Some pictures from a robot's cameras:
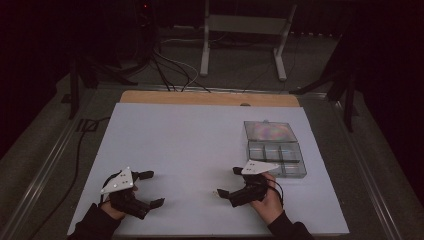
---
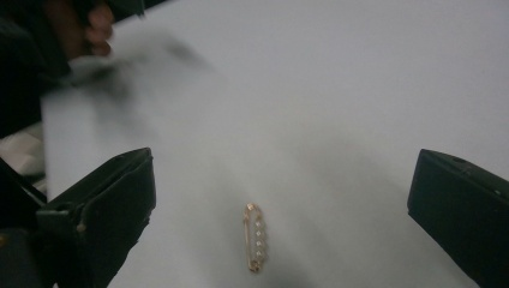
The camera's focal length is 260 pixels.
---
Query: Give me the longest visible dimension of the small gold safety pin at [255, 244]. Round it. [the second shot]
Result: 4 centimetres
